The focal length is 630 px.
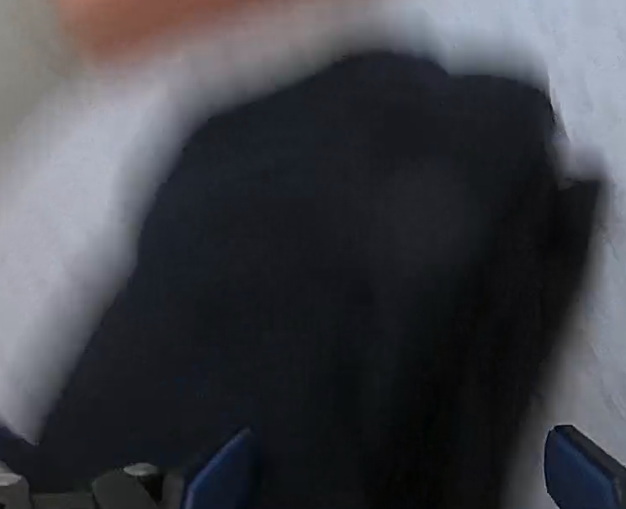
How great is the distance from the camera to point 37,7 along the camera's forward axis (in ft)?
4.763

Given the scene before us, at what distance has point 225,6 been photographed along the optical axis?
2.237 ft

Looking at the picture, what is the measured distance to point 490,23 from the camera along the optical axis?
434mm

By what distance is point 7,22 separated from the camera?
1389 millimetres

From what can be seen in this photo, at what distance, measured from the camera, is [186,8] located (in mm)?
705

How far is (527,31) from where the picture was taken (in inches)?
15.81

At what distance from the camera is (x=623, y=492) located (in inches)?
3.46

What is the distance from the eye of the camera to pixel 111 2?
74.0 cm
